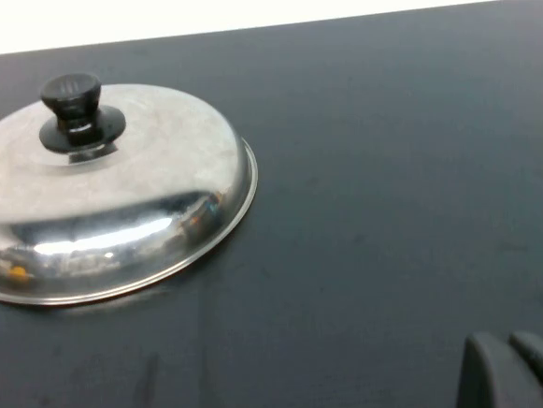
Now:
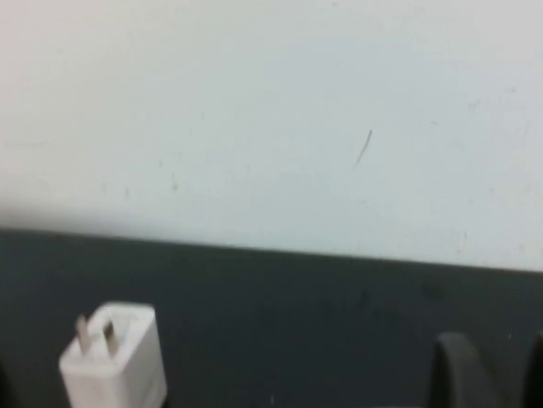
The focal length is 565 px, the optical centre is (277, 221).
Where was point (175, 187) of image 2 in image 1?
out of view
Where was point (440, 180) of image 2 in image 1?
out of view
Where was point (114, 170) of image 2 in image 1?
out of view
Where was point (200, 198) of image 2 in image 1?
out of view
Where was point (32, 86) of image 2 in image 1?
out of view
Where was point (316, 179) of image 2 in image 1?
out of view
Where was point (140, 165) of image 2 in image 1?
out of view
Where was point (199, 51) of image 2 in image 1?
out of view
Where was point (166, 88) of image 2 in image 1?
out of view
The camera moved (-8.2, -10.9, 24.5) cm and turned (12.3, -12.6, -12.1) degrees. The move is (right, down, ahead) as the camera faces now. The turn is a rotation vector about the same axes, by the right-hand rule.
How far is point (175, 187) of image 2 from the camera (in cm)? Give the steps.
In image 1: out of view, so can't triangulate
Depth ≈ 41.0 cm
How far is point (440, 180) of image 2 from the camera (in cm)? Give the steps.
In image 1: out of view, so can't triangulate
Depth ≈ 36.6 cm
